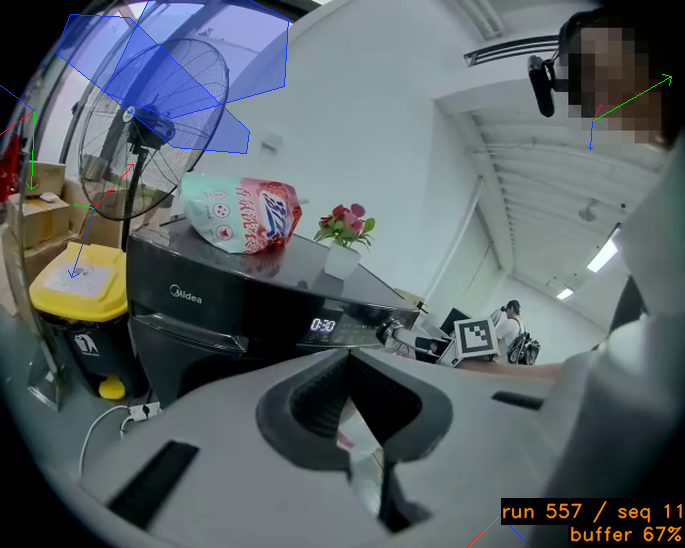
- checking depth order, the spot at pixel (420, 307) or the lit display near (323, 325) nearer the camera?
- It's the lit display near (323, 325).
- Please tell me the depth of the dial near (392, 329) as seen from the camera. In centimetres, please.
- 33.2 centimeters.
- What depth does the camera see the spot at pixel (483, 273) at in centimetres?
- Looks like 305.0 centimeters.
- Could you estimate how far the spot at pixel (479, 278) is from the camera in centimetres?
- Around 307.1 centimeters.
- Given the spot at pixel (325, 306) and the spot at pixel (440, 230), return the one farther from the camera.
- I think the spot at pixel (440, 230).
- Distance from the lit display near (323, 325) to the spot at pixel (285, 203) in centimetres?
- The distance is about 25.5 centimeters.
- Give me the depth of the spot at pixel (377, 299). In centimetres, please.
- Roughly 33.3 centimeters.
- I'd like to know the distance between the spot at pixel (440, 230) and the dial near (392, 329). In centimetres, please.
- Straight line: 159.3 centimeters.
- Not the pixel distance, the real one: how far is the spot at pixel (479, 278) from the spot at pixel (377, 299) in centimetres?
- approx 409.1 centimeters
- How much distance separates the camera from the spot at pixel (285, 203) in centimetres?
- Close to 31.7 centimeters.
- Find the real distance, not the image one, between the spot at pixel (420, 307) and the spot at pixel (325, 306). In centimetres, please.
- Looks like 174.8 centimeters.
